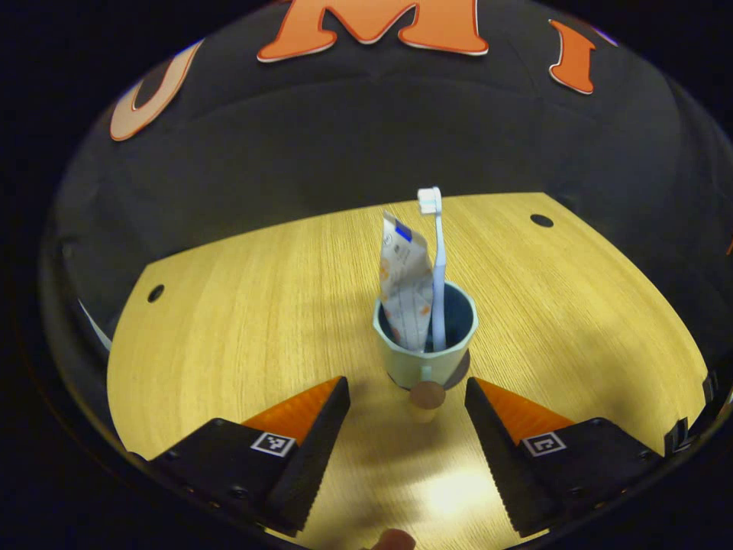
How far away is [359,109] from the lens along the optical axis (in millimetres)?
375

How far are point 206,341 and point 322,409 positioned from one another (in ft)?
1.05

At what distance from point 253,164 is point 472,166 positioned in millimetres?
511

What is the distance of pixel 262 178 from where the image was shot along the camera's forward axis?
18.37 inches

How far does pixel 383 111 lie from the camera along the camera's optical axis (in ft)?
1.25

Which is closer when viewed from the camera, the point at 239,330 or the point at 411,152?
the point at 239,330

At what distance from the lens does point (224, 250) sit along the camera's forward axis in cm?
52.5

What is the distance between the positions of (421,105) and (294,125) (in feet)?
0.85

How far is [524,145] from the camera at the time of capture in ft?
1.48

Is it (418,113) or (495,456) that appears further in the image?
(418,113)

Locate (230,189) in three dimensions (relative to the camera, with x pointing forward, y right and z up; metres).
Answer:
(0.469, -0.320, 0.218)

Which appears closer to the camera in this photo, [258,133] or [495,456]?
[495,456]

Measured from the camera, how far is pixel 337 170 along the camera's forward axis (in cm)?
48.8

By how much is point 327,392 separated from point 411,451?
0.14 m

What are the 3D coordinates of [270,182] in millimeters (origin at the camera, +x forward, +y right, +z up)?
(480, -220, 231)

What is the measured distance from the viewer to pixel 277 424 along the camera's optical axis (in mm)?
90

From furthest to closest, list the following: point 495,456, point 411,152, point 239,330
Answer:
point 411,152
point 239,330
point 495,456

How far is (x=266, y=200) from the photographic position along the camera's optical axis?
0.52m

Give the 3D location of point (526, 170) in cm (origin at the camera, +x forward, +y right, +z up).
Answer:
(52.0, 43.4, 34.3)

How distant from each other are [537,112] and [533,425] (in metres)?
0.70

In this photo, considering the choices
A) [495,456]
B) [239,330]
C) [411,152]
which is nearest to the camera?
[495,456]

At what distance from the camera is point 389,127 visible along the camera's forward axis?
41.7cm

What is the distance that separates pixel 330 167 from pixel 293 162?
0.08 metres
